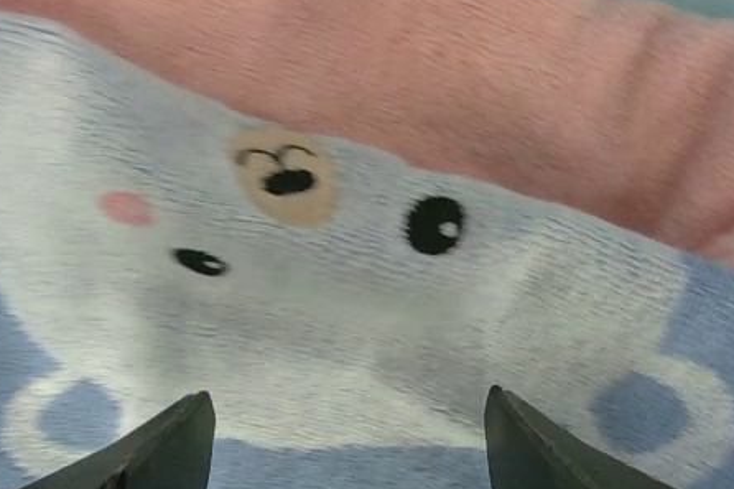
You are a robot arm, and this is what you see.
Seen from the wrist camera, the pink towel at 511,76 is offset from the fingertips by 4 cm to the right.
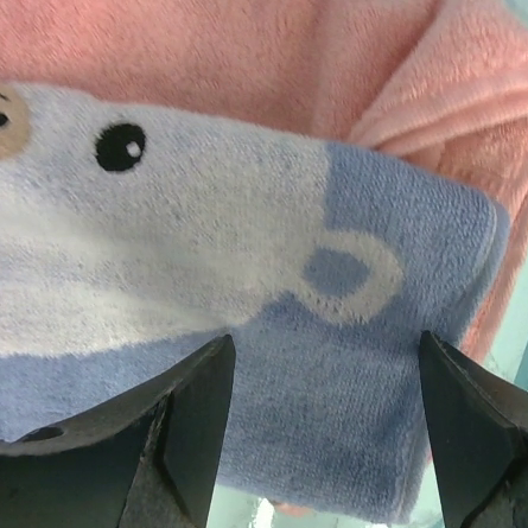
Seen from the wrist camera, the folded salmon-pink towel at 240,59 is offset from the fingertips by 3 cm to the left.
